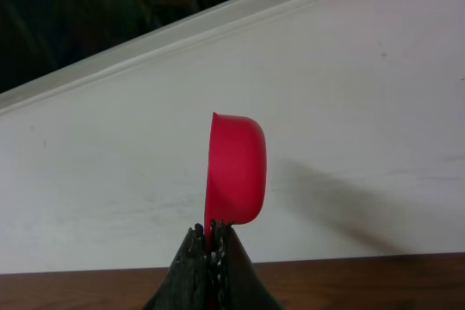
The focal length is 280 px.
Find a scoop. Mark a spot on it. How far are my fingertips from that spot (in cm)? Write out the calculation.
Where the fingertips would meet: at (205, 256), depth ≈ 9.5 cm
Scoop: at (236, 180), depth ≈ 10.4 cm
Forward = object depth - fingertip depth = 10.4 - 9.5 = 0.9 cm
Right of the fingertips ≈ 1.2 cm
Down from the fingertips ≈ -2.5 cm
Total distance = √(forward² + right² + down²) = √(0.9² + 1.2² + (-2.5)²) = 2.9 cm
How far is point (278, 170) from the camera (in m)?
0.363
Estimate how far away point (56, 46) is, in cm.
149.7
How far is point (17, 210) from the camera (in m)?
0.541
